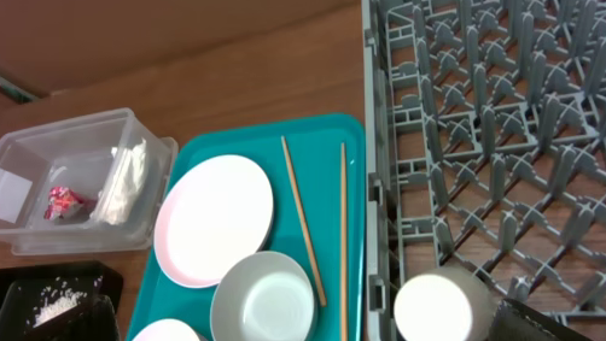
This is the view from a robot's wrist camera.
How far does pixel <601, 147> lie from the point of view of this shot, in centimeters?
It's about 38 centimeters away.
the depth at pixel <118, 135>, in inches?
Its depth is about 25 inches.
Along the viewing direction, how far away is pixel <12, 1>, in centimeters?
Approximately 68 centimeters.
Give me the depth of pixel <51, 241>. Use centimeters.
Around 59 centimeters.
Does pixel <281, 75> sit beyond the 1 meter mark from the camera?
nope
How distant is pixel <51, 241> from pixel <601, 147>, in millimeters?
~715 millimeters
